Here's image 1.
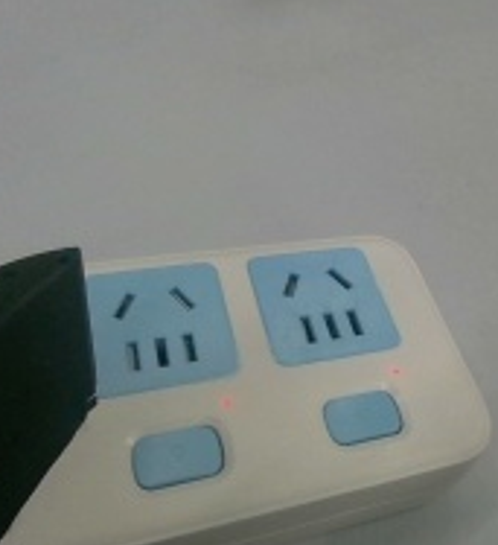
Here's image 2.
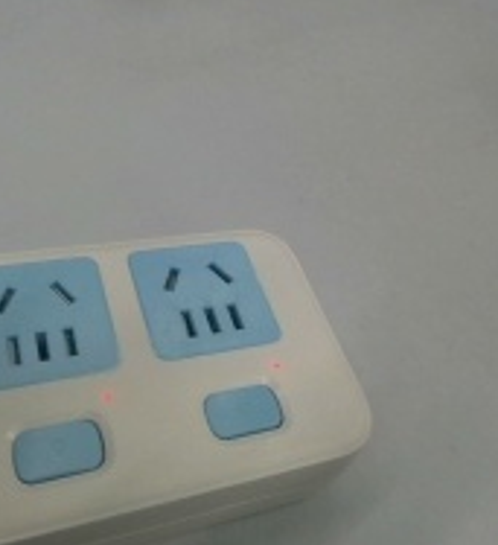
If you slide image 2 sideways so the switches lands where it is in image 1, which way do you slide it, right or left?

right

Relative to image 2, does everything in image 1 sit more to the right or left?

right

